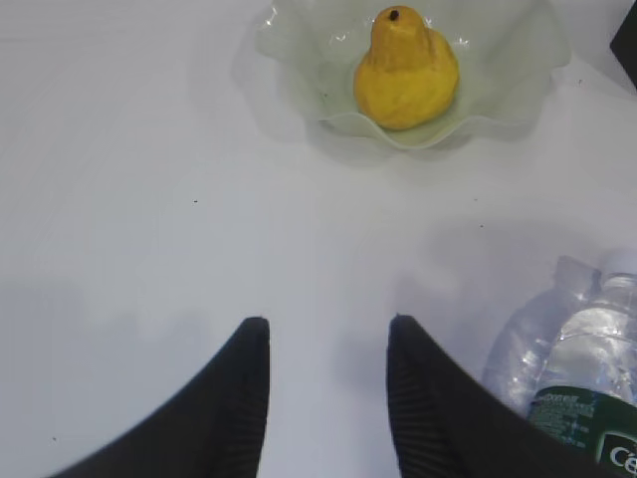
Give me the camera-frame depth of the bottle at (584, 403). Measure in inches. 8.6 inches
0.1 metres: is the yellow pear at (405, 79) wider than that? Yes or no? no
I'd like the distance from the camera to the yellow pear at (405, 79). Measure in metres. 0.328 metres
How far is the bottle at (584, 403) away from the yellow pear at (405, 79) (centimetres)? 21.6 centimetres
